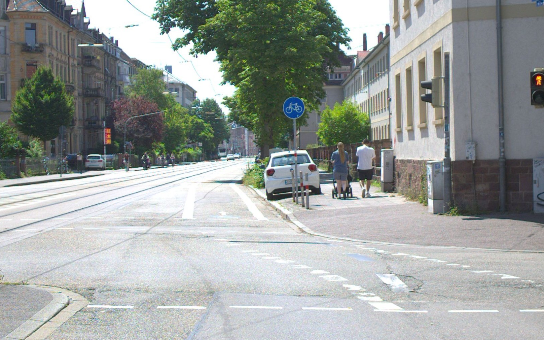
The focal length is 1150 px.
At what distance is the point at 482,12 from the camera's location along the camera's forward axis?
23051 millimetres

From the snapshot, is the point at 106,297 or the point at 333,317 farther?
the point at 106,297

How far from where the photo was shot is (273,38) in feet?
169

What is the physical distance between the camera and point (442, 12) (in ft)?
85.0

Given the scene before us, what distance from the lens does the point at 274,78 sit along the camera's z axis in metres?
52.8

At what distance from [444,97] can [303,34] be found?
28186mm

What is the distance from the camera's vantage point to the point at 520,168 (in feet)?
74.9

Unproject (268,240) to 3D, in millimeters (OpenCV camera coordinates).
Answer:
(-66, 1220, 19976)

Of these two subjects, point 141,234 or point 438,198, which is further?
point 438,198

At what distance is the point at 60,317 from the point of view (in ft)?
34.5

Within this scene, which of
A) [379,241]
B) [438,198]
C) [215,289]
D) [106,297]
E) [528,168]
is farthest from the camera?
[438,198]

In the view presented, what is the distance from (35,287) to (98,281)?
0.90 metres

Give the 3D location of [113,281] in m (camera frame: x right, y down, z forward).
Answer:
(-1.80, 1.26, 13.10)

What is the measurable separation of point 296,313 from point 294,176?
2452 centimetres

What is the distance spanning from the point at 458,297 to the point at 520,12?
460 inches

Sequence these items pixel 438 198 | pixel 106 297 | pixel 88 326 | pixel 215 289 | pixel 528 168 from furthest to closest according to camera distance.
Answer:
1. pixel 438 198
2. pixel 528 168
3. pixel 215 289
4. pixel 106 297
5. pixel 88 326

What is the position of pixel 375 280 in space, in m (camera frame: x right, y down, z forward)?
(1.22, 1.30, 13.62)

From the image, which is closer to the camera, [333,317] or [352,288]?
[333,317]

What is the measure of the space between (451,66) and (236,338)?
52.9 ft

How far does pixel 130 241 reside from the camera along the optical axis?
63.7 ft

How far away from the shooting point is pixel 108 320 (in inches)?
415

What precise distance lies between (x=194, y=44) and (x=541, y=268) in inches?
2027

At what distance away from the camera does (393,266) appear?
1523 cm
